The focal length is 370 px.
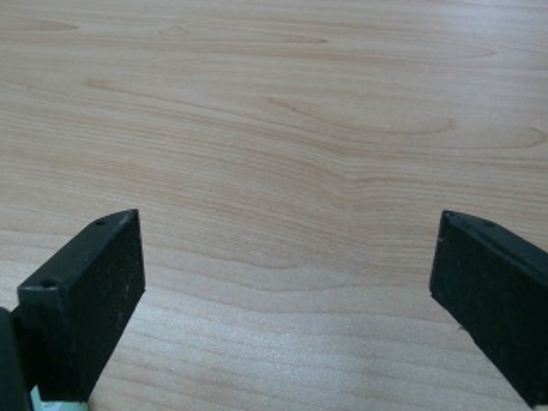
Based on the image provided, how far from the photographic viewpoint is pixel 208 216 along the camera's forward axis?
16.9 centimetres

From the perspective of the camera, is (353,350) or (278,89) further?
(278,89)

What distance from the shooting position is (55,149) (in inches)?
7.60

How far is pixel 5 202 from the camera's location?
0.576 ft

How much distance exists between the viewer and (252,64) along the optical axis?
225 mm

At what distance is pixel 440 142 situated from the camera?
0.621ft

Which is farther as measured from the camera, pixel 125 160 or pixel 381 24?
pixel 381 24

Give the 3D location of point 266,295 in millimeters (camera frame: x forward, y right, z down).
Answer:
(149, -3, 36)

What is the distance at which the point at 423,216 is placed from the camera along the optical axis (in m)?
0.168

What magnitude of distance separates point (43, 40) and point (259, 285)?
23.2cm

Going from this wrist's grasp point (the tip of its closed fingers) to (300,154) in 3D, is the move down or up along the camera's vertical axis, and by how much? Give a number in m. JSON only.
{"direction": "up", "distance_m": 0.034}

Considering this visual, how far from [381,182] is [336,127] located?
0.039 meters

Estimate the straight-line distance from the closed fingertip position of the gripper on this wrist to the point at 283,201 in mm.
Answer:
61

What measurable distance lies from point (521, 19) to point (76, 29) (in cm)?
29.4

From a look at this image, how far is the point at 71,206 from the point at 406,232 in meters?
0.156

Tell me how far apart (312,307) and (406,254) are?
4.6cm

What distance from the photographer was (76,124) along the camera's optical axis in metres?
0.203

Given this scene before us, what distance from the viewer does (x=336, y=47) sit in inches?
9.10

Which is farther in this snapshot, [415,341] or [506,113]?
[506,113]

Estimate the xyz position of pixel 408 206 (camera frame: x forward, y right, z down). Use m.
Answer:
(0.171, 0.060, 0.000)

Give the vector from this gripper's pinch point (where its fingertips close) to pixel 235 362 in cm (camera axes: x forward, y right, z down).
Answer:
(2.4, -1.7, 4.9)

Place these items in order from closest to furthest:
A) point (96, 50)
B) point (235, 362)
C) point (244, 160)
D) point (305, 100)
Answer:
point (235, 362)
point (244, 160)
point (305, 100)
point (96, 50)

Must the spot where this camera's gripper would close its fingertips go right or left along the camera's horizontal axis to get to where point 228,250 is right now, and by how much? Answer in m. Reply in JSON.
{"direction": "left", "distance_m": 0.023}

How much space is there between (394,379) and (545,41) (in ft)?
0.721

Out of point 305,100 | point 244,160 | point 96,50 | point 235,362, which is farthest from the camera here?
point 96,50

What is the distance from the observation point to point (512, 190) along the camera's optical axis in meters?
0.174

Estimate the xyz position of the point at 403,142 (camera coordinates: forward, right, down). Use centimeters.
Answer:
(19.0, 6.4, -3.1)
